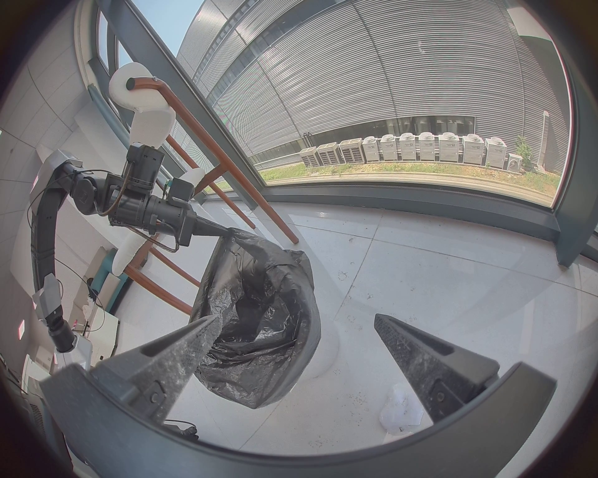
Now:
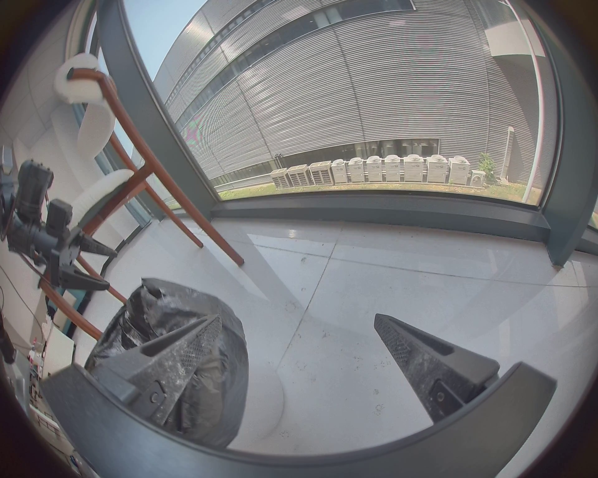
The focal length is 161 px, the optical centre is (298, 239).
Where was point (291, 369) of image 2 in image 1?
[344, 321]
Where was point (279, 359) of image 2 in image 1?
[335, 314]
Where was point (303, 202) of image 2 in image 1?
[348, 190]
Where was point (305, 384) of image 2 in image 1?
[354, 332]
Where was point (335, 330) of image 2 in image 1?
[377, 294]
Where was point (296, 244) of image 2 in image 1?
[344, 227]
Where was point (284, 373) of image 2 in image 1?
[338, 325]
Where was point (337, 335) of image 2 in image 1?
[378, 297]
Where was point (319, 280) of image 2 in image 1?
[364, 256]
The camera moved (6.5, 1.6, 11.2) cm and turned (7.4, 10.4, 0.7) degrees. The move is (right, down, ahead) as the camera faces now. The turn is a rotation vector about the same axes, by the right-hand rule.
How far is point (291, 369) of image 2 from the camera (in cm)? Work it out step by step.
In image 1: (344, 321)
Lens distortion: too large to triangulate
Depth ~ 25.5 cm
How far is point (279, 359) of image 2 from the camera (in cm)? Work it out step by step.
In image 1: (335, 314)
Lens distortion: too large to triangulate
Depth ~ 27.5 cm
